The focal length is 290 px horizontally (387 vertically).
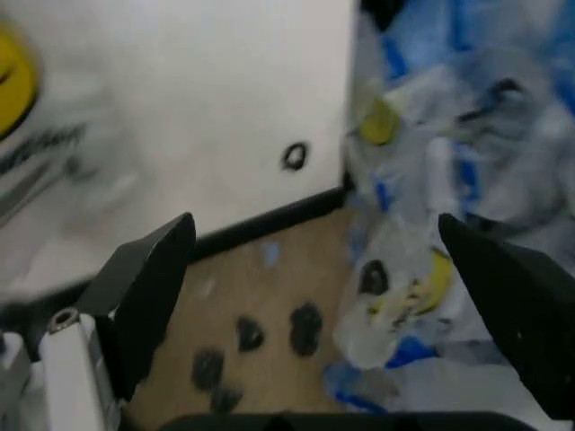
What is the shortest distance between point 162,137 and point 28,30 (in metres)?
0.177

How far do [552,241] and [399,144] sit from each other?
273mm

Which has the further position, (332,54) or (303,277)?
(303,277)

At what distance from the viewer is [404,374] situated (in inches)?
16.13

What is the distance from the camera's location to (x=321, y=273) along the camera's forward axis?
2.001ft

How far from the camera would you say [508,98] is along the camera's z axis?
20.58 inches

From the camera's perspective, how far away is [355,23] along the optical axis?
47.1 cm

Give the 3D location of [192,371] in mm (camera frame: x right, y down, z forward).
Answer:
(-164, 205, 517)

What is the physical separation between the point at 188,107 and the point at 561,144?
1.896 feet

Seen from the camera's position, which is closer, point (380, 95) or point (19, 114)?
point (19, 114)

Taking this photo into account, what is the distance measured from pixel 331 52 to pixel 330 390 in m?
0.411

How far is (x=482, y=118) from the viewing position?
51.5 cm

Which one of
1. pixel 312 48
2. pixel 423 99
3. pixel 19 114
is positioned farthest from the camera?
pixel 423 99

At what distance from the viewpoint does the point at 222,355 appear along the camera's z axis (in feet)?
1.736

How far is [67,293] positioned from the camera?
0.561 metres

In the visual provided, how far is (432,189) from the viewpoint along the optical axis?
1.260 feet

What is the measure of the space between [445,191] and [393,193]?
160 mm

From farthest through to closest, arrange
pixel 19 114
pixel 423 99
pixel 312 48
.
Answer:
pixel 423 99 → pixel 312 48 → pixel 19 114

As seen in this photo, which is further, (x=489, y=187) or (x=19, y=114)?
(x=489, y=187)

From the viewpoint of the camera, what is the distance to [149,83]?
41.7 centimetres

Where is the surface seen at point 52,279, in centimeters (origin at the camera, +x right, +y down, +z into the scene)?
(-43.1, 8.6, 53.6)

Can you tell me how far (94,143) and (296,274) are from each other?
393 mm

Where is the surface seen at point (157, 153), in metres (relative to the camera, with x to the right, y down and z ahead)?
(-0.207, -0.079, 0.475)
